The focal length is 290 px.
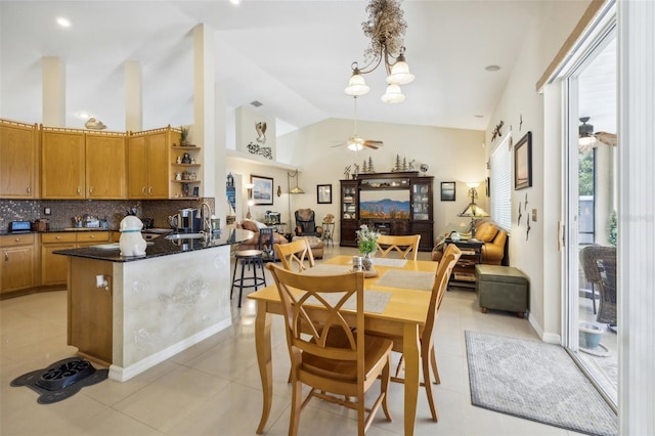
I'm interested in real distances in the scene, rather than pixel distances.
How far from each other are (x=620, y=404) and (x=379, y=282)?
1145mm

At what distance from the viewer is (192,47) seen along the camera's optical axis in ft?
15.1

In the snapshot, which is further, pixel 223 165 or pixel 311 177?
pixel 311 177

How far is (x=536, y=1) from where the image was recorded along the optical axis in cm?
268

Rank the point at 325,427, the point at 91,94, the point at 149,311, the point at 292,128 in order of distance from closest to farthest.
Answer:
1. the point at 325,427
2. the point at 149,311
3. the point at 91,94
4. the point at 292,128

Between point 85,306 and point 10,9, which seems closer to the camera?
point 85,306

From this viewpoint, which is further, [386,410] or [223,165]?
[223,165]

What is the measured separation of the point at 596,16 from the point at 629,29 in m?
1.18

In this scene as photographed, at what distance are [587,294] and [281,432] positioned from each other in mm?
2526

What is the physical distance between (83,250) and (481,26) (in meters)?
4.32

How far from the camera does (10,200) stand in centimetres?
414

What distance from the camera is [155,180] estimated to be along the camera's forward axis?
463cm

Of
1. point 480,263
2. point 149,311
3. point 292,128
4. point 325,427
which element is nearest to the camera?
point 325,427

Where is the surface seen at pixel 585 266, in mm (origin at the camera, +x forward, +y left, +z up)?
(2344, -2060, -387)

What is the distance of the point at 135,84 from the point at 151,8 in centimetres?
147

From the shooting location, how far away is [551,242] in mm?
2598

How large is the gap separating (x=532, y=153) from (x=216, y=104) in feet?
18.7

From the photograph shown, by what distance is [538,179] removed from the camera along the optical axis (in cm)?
281

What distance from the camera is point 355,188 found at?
356 inches

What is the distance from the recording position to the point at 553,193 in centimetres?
258

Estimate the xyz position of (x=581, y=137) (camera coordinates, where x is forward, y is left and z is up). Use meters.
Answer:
(2.40, -2.07, 0.65)

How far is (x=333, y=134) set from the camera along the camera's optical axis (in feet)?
31.1

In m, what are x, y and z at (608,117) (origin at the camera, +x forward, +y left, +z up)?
(2.05, -1.96, 0.70)
